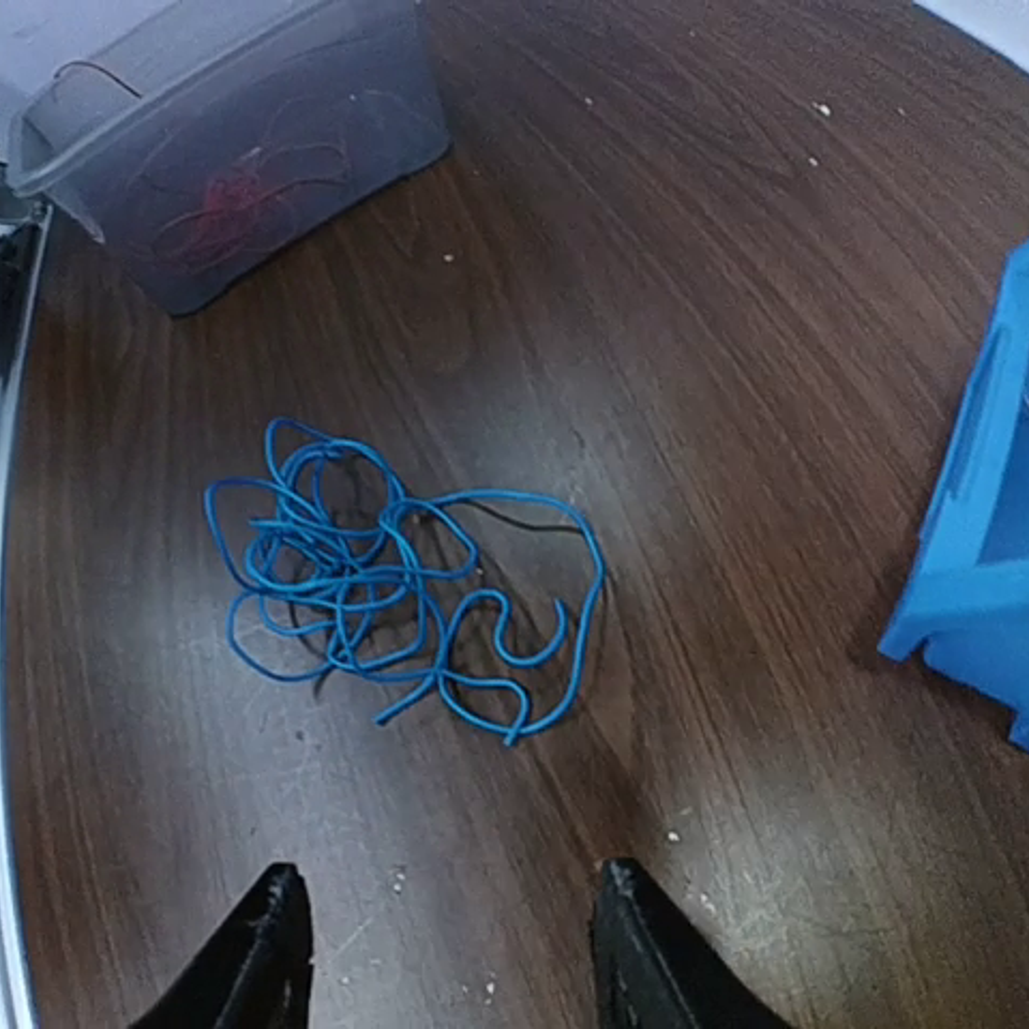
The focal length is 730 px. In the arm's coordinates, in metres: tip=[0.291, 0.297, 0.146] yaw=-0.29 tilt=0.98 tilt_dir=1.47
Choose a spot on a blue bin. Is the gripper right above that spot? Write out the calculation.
Blue bin: pixel (1010, 599)
Spot straight below the gripper: (572, 898)
Offset right in the picture ≈ 0.116 m
Offset up in the picture ≈ 0.047 m
Picture right, in the arm's axes = (cos(yaw), sin(yaw)) = (cos(-0.29), sin(-0.29)) = (0.958, -0.286)
Picture up, in the arm's axes = (-sin(yaw), cos(yaw)) = (0.286, 0.958)
Move = offset right * picture right + offset up * picture up = 0.116 * (0.958, -0.286) + 0.047 * (0.286, 0.958) = (0.125, 0.012) m
Target = tip + move = (0.291, 0.297) + (0.125, 0.012) = (0.416, 0.309) m
Distance to move = sqrt(0.125^2 + 0.012^2) = 0.126 m
Lined up (within 0.02 m)? 0.126 >= 0.02, so no
